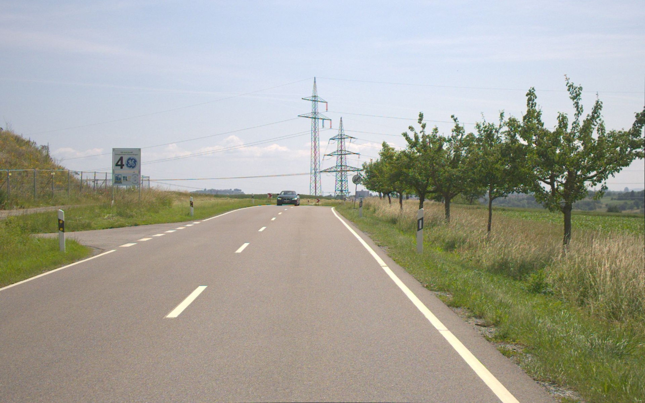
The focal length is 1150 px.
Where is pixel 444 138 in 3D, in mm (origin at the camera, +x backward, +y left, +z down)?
(-45061, -4871, -2293)

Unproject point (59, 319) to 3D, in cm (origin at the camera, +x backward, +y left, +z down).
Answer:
(-1321, 300, 139)

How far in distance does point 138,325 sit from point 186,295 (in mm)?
3342

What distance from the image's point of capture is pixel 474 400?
8.35m

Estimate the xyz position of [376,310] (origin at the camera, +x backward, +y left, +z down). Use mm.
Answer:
(-14324, -702, 1398)

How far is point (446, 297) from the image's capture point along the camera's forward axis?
1651cm

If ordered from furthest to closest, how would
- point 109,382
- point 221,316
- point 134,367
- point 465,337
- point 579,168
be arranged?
point 579,168 → point 221,316 → point 465,337 → point 134,367 → point 109,382

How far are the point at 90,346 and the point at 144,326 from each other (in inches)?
59.8

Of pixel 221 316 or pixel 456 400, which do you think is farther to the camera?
pixel 221 316

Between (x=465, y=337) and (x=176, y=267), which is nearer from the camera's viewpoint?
(x=465, y=337)

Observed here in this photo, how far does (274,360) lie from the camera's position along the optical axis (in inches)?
393

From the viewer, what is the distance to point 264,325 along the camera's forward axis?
41.2ft

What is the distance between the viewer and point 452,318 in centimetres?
1361

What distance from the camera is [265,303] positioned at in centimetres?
1486

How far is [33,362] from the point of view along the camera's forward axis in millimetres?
9935

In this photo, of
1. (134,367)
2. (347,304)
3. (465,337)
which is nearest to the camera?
(134,367)

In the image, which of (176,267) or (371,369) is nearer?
(371,369)

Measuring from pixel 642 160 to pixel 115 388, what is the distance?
1705 centimetres

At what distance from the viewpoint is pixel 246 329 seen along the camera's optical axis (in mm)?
12252

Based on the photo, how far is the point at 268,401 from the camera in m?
8.22

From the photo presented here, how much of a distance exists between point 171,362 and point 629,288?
759cm

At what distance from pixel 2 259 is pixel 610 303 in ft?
41.0

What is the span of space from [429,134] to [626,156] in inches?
853
